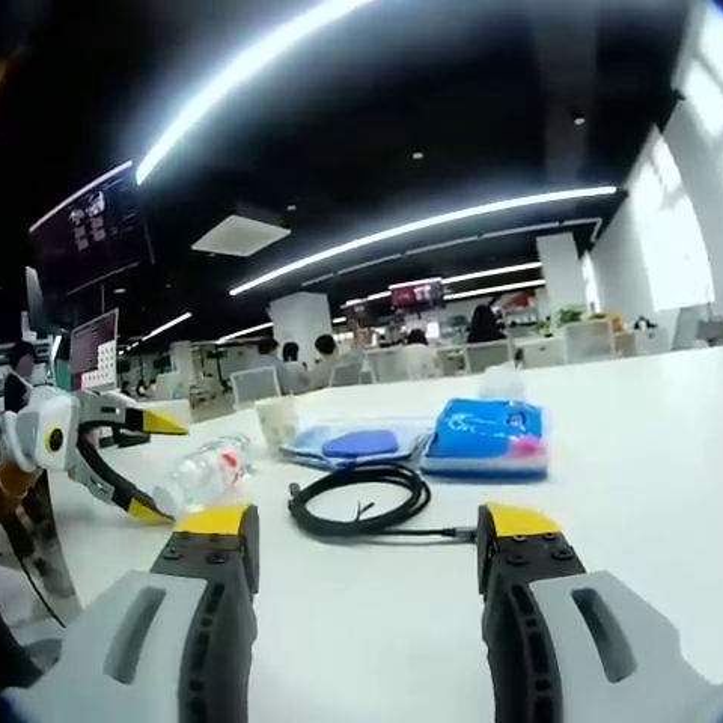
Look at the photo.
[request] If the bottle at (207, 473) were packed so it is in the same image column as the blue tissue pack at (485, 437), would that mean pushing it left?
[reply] No
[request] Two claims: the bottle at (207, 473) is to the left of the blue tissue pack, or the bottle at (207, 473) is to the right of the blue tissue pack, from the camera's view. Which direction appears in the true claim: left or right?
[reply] Left
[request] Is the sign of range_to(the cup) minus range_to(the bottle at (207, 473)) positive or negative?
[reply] Positive
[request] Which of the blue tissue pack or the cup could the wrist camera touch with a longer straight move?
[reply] The cup
